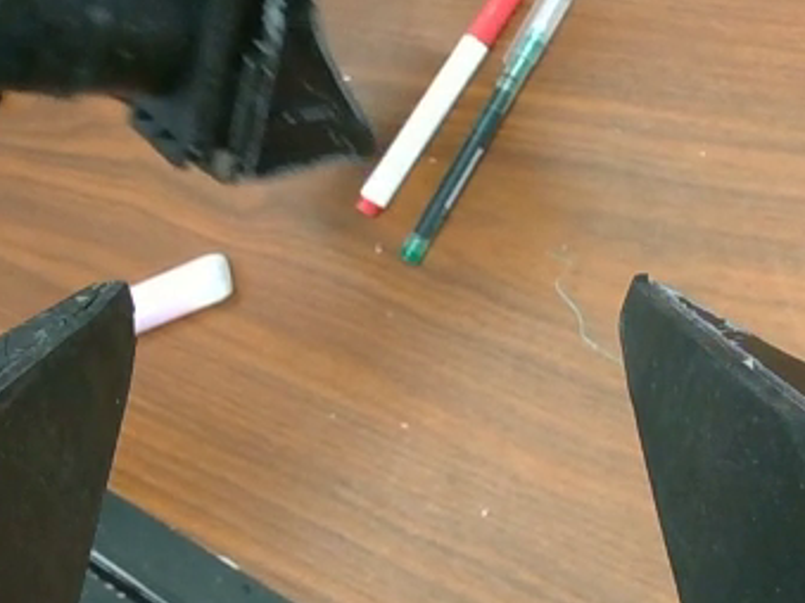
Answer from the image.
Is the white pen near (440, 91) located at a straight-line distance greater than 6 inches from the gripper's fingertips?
Yes
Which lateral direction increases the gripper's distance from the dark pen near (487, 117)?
left
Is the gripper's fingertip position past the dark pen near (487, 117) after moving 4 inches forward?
No
